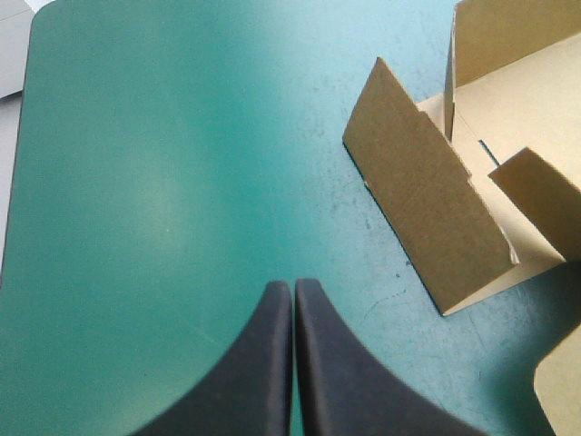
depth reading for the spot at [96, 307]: 39 centimetres.
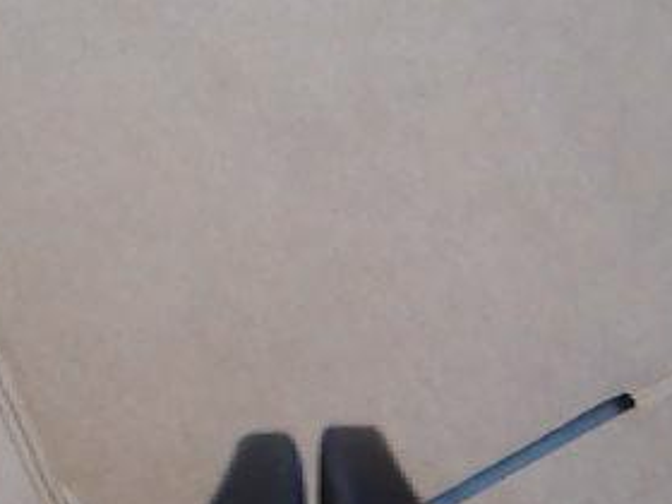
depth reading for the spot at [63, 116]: 27 centimetres.
